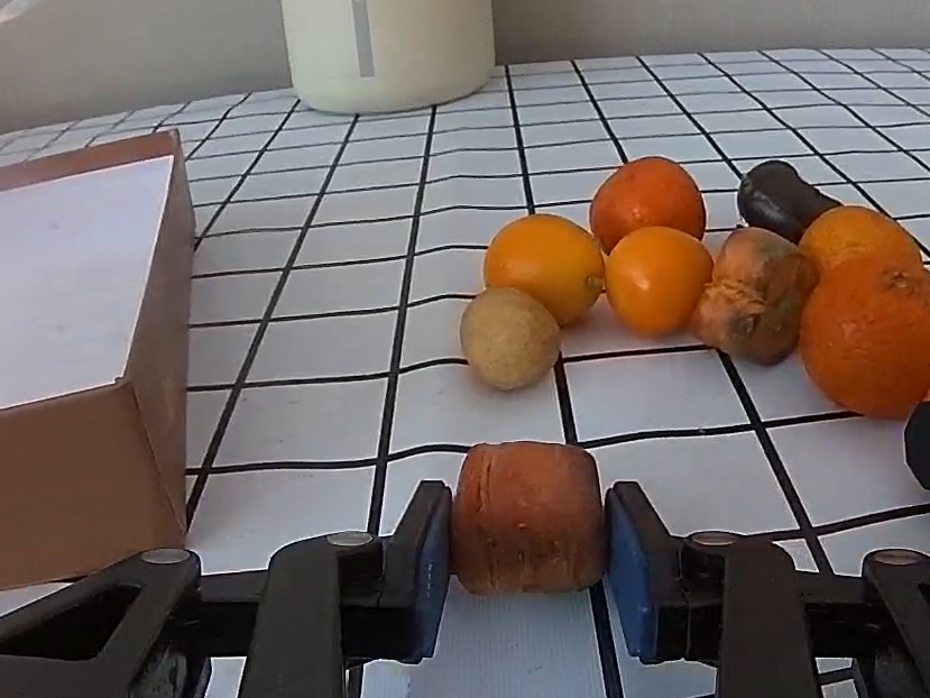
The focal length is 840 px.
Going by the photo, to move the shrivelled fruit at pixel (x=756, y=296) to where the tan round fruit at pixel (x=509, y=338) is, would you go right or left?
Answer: Left
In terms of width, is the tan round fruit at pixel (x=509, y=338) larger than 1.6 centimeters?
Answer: Yes
